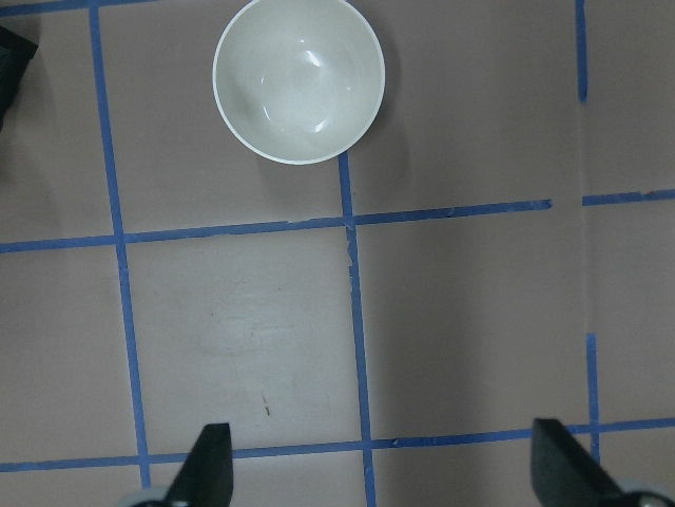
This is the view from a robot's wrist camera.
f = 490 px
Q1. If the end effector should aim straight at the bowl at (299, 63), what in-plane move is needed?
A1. Left by 5.4 cm, up by 21.3 cm

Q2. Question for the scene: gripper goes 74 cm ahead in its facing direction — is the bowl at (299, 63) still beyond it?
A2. No

